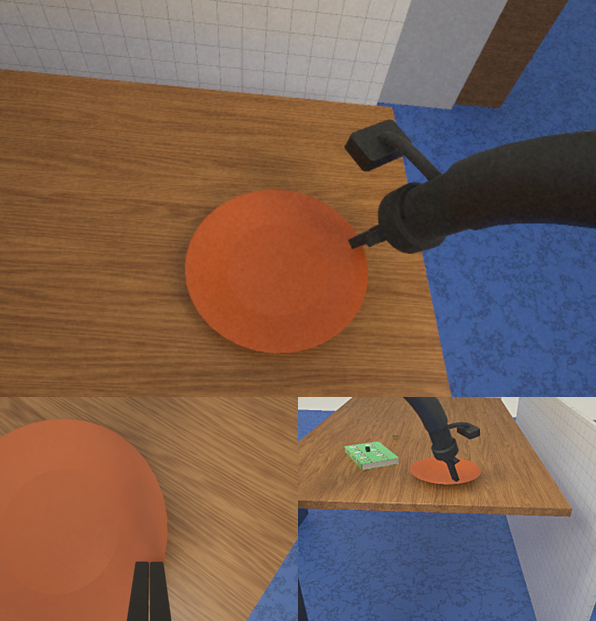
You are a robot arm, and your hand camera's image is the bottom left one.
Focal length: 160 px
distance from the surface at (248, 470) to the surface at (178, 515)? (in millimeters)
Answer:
Just about 94 mm.
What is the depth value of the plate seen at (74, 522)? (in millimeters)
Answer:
Roughly 176 mm from the viewpoint.
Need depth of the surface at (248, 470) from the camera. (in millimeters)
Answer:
174 mm or so.
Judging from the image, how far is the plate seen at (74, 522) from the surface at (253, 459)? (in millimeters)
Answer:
Roughly 213 mm in a straight line.
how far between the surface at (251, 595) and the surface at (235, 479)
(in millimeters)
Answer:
approx 121 mm
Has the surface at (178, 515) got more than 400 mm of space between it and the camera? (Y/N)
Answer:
N
